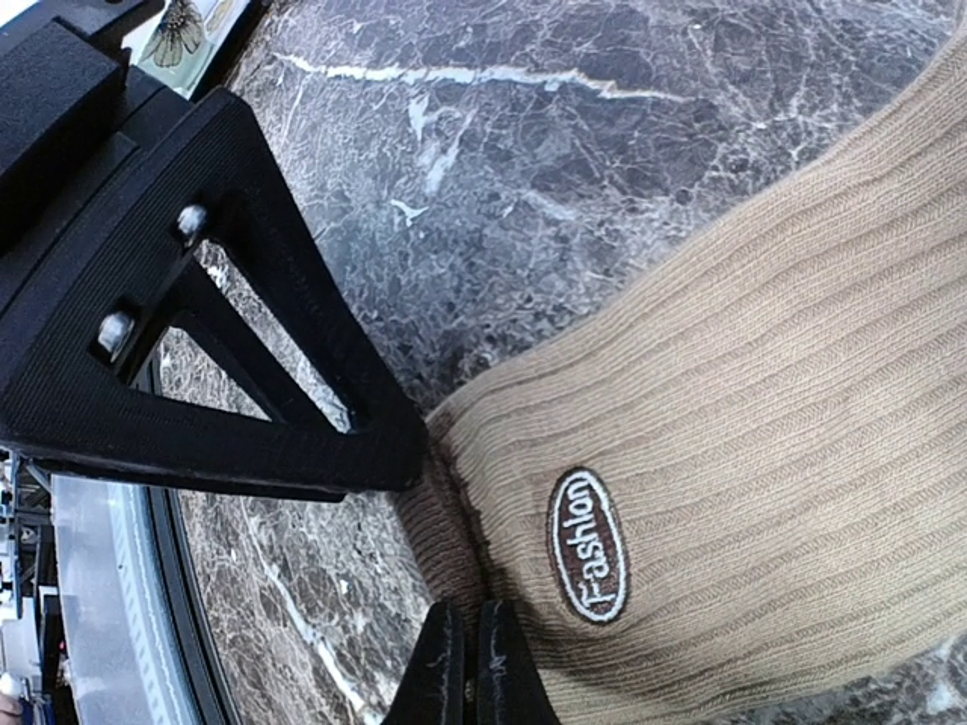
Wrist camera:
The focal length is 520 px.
1. A box must be placed so both the oval badge and the tan sock at (750, 542) are to its left in the image. Which one should it sit just beside, the oval badge or the tan sock at (750, 542)?
The tan sock.
2. To approach the tan sock at (750, 542) from the side away from the oval badge, do I come in from the left or right, in the camera view?
Right.
